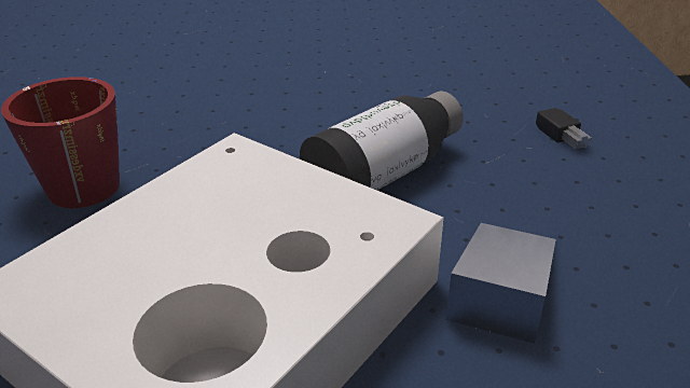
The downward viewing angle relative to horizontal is 35 deg.
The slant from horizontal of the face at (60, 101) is 82 deg.
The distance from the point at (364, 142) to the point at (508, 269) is 110 mm.
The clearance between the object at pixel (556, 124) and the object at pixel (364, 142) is 66 mm.
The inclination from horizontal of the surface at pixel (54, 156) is 81 deg.
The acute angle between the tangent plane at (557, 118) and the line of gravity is 89 deg.
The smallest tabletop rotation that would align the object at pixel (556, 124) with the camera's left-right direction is 68 deg.
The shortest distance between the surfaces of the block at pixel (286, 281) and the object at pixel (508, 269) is 11 mm.
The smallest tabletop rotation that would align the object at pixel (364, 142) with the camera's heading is 47 deg.
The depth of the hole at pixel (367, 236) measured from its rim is 5 mm.
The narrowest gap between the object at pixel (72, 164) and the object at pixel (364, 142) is 109 mm.
